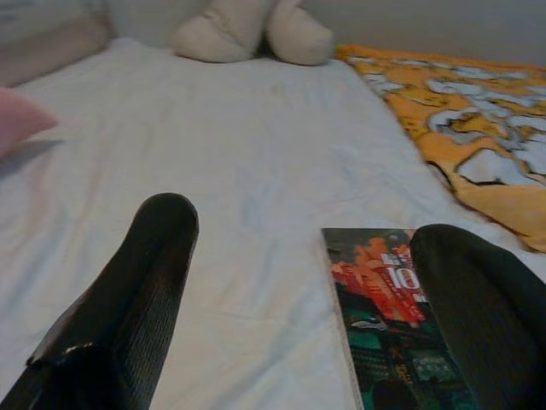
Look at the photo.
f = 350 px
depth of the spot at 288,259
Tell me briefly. 13.8 inches from the camera.
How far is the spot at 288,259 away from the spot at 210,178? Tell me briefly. Estimated: 7.3 inches.
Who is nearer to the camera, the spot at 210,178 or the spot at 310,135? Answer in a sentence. The spot at 210,178 is closer to the camera.
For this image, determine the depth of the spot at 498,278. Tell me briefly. Estimated at 2.8 inches.
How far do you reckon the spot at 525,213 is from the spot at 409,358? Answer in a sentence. The distance is about 10.3 inches.
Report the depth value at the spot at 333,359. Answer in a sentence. It's about 10.4 inches away.
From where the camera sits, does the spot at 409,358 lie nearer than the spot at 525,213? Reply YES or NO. YES
